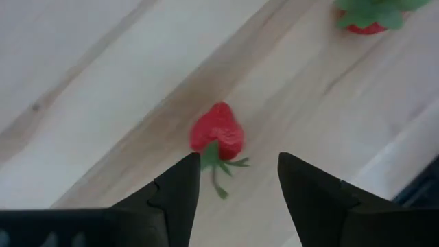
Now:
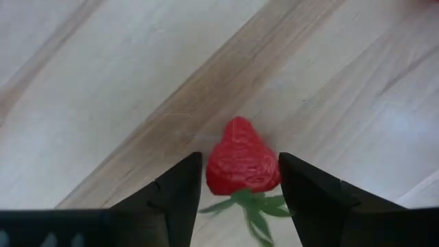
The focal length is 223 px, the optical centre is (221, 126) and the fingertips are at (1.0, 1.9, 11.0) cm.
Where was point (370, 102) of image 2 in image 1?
[315, 100]
